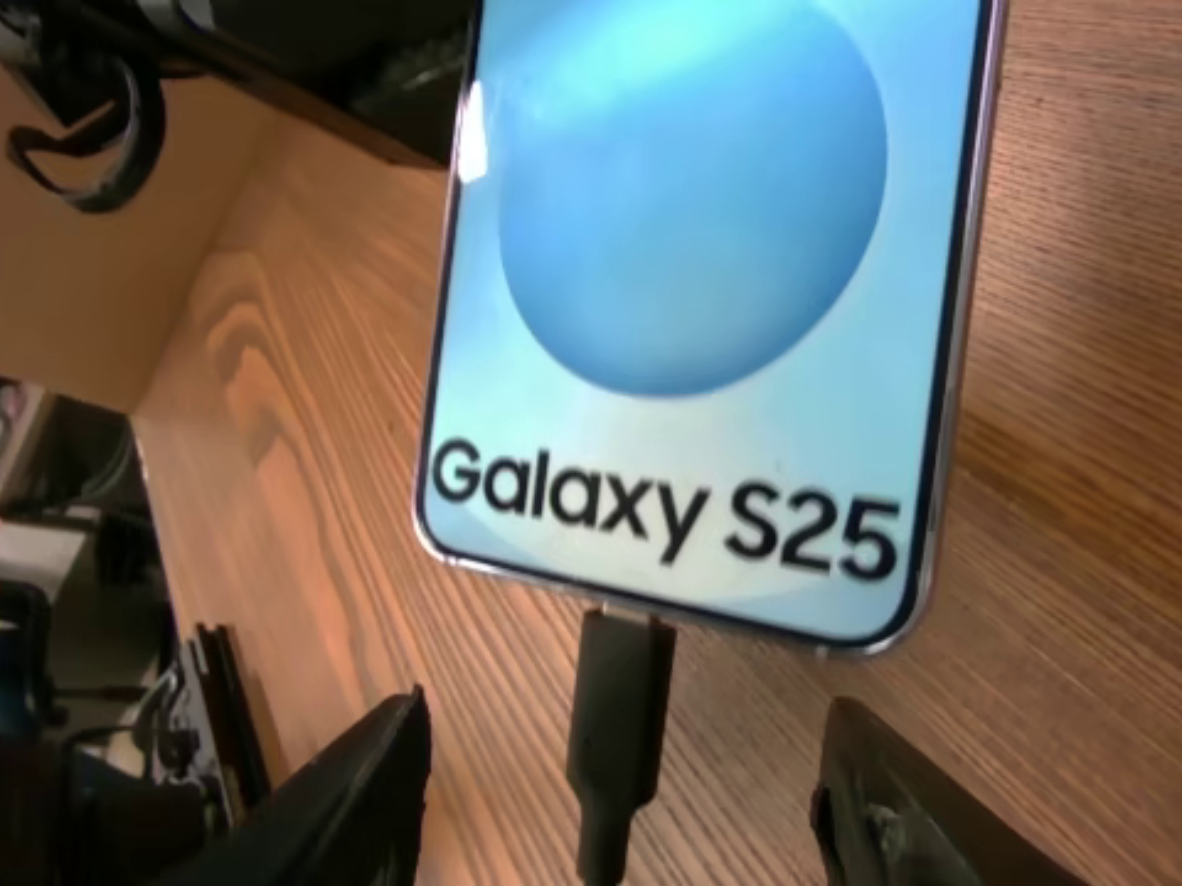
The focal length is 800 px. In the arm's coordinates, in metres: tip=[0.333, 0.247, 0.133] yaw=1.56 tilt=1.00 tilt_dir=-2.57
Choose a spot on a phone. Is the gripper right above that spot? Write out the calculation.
Phone: pixel (722, 148)
Spot straight below the gripper: (624, 733)
Error right in the picture ≈ 0.027 m
Error up in the picture ≈ 0.061 m
Picture right, in the arm's axes = (cos(yaw), sin(yaw)) = (cos(1.56), sin(1.56)) = (0.011, 1.000)
Picture up, in the arm's axes = (-sin(yaw), cos(yaw)) = (-1.000, 0.011)
Move = error right × picture right + error up × picture up = 0.027 × (0.011, 1.000) + 0.061 × (-1.000, 0.011) = (-0.061, 0.028) m
Target = tip + move = (0.333, 0.247) + (-0.061, 0.028) = (0.272, 0.275) m
Length of the move = √((-0.061)² + 0.028²) = 0.067 m
Lined up (within 0.02 m)? 0.067 ≥ 0.02, so no
